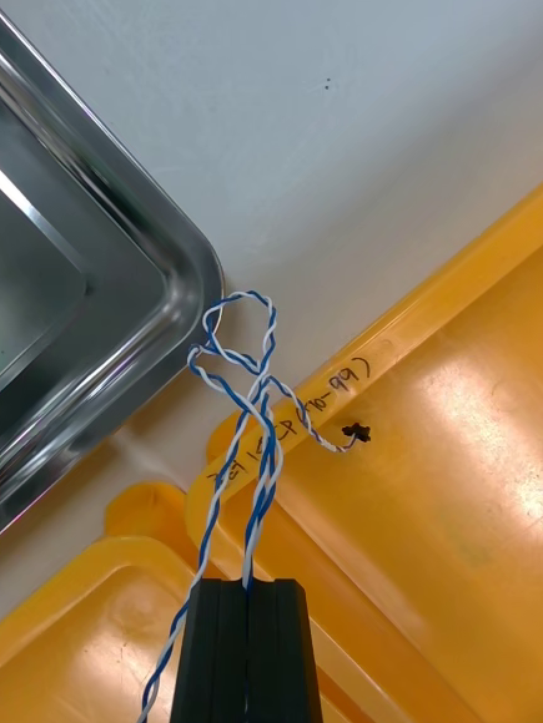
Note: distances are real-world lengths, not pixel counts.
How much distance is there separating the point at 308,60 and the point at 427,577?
0.284m

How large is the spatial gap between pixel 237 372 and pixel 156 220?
0.291 ft

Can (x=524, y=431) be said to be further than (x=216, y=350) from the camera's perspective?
Yes

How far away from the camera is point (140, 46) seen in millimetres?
219

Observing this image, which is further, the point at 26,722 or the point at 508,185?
the point at 26,722

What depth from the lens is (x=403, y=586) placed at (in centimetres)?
29.2

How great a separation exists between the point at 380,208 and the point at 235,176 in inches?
2.86

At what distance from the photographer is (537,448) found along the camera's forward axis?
0.277 meters

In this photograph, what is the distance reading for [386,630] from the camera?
0.290 m

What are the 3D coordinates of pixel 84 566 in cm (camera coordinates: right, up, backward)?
(-7.8, -8.5, -20.1)

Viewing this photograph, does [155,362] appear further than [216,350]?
No

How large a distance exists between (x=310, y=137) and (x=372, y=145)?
30mm

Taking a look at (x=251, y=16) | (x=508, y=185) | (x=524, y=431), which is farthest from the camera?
(x=524, y=431)

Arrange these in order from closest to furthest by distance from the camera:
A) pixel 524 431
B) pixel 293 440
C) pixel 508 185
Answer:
pixel 293 440 < pixel 508 185 < pixel 524 431

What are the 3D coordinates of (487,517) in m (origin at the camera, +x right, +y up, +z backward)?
(0.123, -0.089, -0.285)

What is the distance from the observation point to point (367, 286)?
0.828 ft

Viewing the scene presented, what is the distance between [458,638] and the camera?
302mm

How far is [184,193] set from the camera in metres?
0.235

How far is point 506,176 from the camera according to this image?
24.5 centimetres

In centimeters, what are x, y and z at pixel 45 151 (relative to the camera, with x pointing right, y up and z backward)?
(-10.6, 9.9, -22.4)

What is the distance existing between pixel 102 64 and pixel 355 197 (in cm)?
13.3

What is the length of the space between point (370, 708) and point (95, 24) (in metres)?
0.338

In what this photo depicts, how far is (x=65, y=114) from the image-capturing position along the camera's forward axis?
194mm
